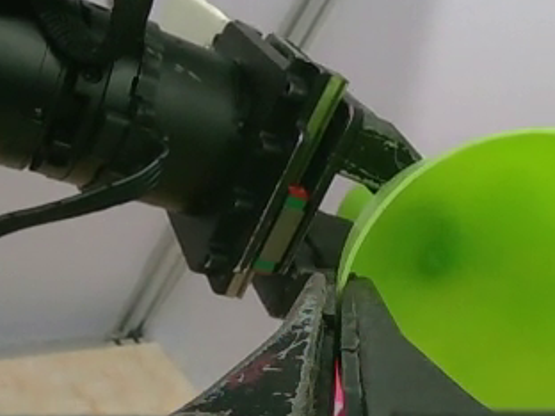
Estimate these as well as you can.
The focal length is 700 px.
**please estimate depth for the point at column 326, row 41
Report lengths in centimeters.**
81.7

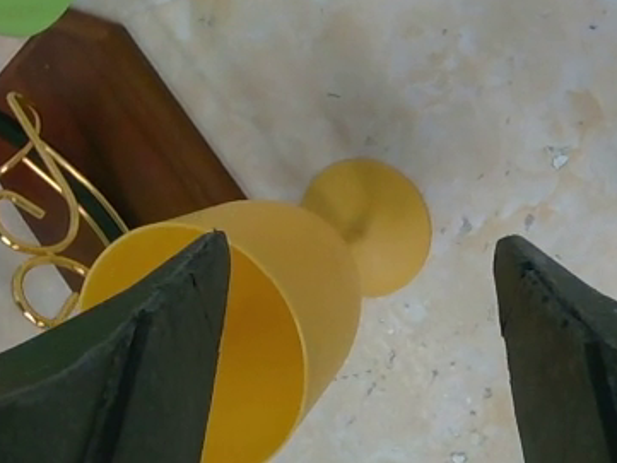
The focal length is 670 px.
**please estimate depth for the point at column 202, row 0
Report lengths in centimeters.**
36.7

